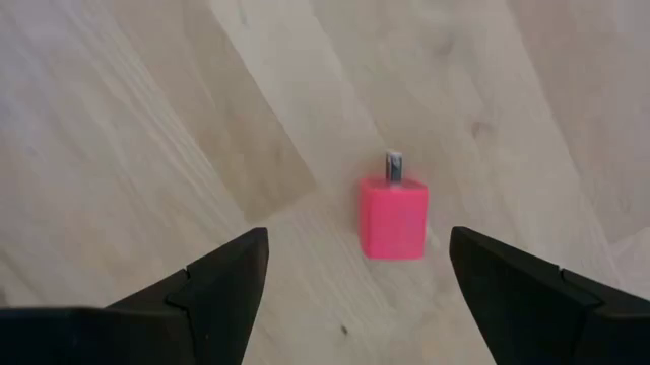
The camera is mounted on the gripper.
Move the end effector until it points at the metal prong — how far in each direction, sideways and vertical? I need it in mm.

right 26 millimeters and up 6 millimeters

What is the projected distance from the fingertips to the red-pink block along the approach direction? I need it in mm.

55 millimeters

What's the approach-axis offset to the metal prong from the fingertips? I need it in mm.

78 millimeters

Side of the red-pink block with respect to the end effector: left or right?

right

